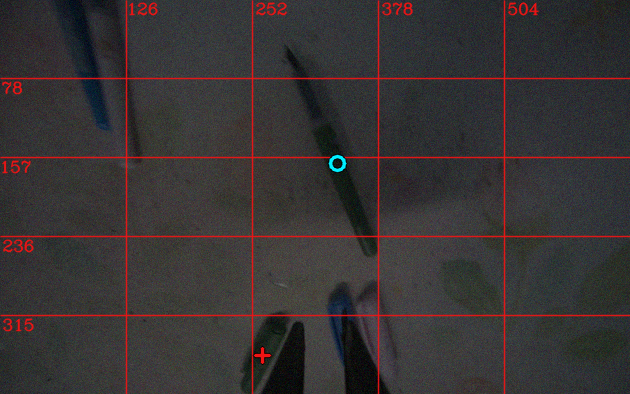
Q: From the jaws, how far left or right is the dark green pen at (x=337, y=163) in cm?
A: Right 1.2 cm.
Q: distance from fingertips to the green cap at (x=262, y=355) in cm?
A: 8.9 cm.
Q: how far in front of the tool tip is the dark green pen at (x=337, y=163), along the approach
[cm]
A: 6.4 cm.
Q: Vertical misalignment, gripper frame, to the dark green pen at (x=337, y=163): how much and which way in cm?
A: Up 5.0 cm.
